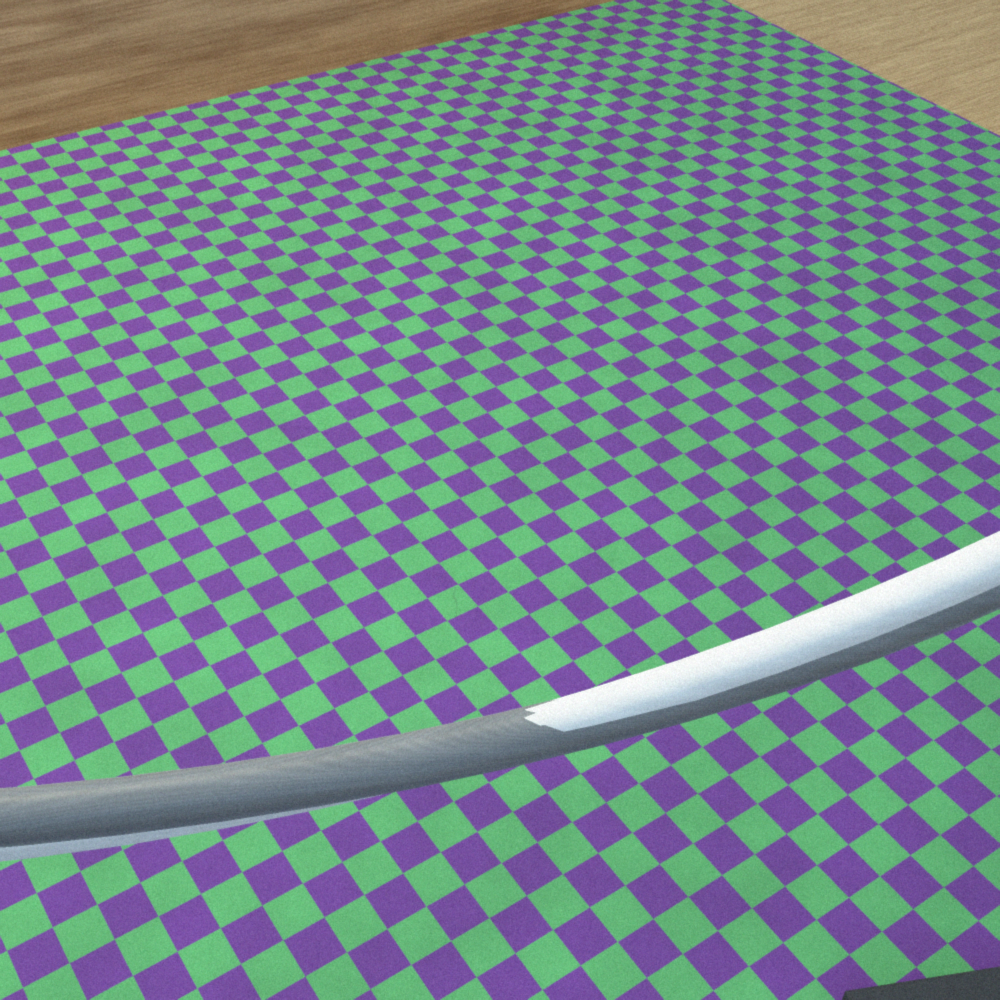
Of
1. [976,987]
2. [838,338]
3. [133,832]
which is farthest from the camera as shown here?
[838,338]

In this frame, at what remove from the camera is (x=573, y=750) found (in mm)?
295

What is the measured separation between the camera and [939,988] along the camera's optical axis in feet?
1.588

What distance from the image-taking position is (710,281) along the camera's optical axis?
0.870m

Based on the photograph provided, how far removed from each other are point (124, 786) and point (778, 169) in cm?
82.3

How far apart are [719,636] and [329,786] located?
37.2 cm

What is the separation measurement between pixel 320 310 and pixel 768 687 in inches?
23.26

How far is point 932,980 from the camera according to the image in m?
0.486

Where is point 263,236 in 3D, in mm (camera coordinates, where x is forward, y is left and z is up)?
(899, 161, 180)

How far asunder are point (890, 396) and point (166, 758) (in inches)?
18.26

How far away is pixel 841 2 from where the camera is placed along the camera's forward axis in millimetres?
3328

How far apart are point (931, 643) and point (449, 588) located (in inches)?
9.23

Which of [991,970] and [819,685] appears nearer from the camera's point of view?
[991,970]

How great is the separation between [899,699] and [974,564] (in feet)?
1.126

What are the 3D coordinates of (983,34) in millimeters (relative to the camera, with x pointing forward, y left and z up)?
(3197, -1173, 1130)

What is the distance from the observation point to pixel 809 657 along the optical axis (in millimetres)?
289

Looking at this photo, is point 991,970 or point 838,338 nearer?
point 991,970

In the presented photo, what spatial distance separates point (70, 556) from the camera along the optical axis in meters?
0.662

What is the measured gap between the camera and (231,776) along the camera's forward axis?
0.288 m

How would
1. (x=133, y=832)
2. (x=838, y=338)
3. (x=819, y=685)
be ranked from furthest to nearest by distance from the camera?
1. (x=838, y=338)
2. (x=819, y=685)
3. (x=133, y=832)

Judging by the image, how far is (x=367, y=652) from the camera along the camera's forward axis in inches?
24.38

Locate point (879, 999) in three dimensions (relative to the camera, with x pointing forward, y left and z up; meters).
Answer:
(0.480, -0.138, -0.182)

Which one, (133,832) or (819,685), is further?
(819,685)
